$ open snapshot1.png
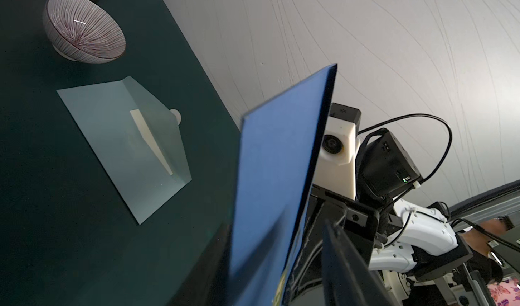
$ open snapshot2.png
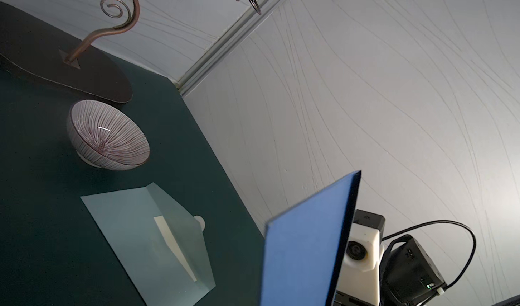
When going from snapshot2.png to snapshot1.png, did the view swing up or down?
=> down
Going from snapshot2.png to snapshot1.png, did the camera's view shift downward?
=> yes
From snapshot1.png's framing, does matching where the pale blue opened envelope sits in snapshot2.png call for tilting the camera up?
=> yes
